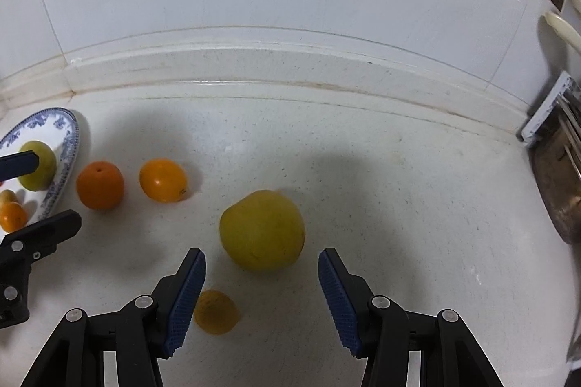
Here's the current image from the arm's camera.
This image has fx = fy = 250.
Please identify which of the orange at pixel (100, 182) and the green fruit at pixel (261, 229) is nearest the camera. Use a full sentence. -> When the orange at pixel (100, 182) and the green fruit at pixel (261, 229) are compared by distance to the camera, the closer is the green fruit.
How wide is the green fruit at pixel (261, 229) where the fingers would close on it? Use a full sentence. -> The green fruit at pixel (261, 229) is approximately 4.4 centimeters in width.
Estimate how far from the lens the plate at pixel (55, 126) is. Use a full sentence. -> From the lens, the plate at pixel (55, 126) is about 21.4 centimeters away.
